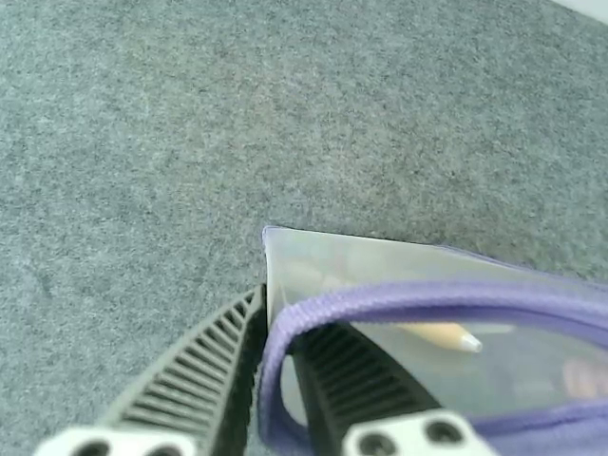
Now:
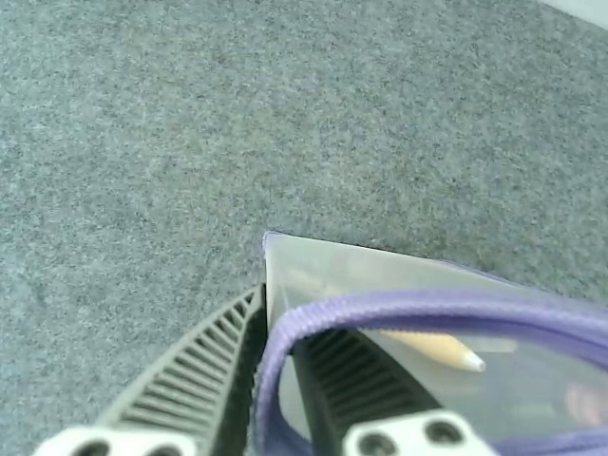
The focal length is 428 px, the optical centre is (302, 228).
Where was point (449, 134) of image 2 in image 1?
[449, 128]
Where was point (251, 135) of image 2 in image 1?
[252, 129]
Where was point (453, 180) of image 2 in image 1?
[452, 173]
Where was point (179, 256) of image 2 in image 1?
[181, 247]
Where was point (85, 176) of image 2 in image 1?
[89, 169]
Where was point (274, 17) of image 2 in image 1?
[275, 11]
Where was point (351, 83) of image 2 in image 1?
[352, 77]
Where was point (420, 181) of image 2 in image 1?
[419, 175]
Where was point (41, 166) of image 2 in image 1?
[45, 159]
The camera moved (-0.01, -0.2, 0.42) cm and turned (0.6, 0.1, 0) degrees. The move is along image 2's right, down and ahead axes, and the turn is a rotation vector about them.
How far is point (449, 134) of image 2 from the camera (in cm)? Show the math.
In image 1: (449, 128)
Lens distortion: small
With the camera's turn undone = (449, 128) rotated by (-0.6, -0.1, 0) degrees = (448, 133)
Parallax in x = 448 − 449 = -1 px, too small to triangulate
Depth by eye ≈ 33.9 cm
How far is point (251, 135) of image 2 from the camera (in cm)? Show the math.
In image 1: (252, 129)
Lens distortion: small
With the camera's turn undone = (252, 129) rotated by (-0.6, -0.1, 0) degrees = (251, 134)
Parallax in y = 134 − 135 = -1 px, too small to triangulate
Depth by eye ≈ 31.6 cm
